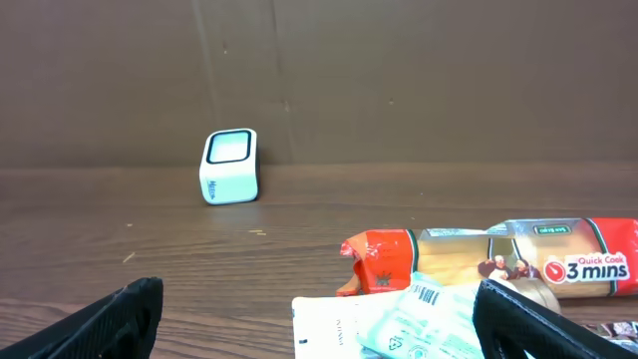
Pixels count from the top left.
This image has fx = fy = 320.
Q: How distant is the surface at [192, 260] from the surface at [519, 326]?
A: 39.4 cm
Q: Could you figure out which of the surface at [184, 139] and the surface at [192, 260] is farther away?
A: The surface at [184, 139]
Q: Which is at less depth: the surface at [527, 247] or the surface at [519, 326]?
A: The surface at [519, 326]
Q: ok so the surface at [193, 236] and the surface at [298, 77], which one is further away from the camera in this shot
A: The surface at [298, 77]
